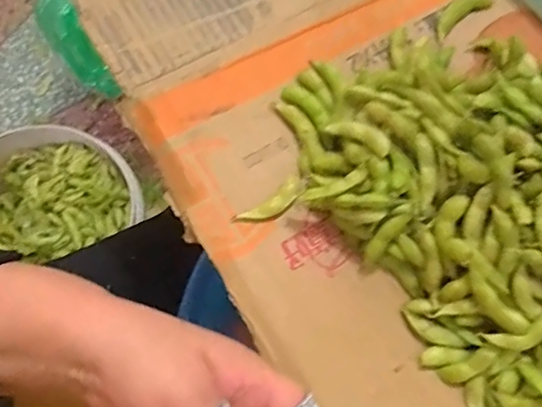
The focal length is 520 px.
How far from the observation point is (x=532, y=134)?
314mm

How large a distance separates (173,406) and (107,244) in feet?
1.188

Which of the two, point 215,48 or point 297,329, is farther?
point 215,48

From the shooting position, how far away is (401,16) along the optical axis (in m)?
0.386

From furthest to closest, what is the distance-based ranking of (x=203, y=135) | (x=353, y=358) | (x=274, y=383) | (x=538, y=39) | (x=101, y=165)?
(x=101, y=165) > (x=538, y=39) > (x=203, y=135) > (x=353, y=358) > (x=274, y=383)

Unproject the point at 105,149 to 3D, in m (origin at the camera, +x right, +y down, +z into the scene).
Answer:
(-0.263, -0.086, 0.831)

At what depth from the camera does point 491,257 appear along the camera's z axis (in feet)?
0.956

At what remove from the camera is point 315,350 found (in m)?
0.312

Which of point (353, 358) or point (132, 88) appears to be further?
point (132, 88)

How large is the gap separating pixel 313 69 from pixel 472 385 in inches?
8.74

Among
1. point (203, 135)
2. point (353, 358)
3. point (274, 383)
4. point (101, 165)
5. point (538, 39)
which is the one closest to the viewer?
point (274, 383)

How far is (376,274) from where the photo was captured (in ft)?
1.062

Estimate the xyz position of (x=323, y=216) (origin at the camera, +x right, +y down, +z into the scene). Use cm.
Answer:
(3.4, 0.8, 33.5)

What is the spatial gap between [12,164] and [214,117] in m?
0.619

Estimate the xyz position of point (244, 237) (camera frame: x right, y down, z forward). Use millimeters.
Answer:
(-16, 22, 328)

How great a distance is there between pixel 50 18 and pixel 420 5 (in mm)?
595

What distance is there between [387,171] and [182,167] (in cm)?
12.8

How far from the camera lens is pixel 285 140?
348 mm

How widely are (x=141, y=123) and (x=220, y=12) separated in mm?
101

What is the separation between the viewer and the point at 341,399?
304 millimetres

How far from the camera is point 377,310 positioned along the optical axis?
31.8 centimetres

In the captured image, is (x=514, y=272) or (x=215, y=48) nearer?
(x=514, y=272)

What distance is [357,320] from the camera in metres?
0.317
